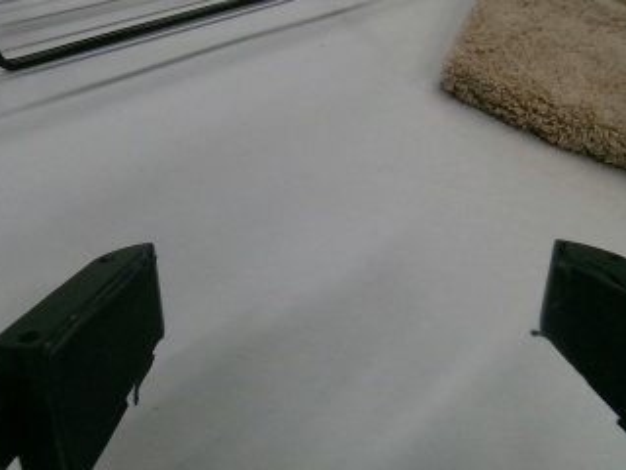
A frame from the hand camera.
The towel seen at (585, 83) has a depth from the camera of 20.7 cm.
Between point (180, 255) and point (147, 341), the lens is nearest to point (147, 341).
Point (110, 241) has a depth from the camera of 14.2 cm.
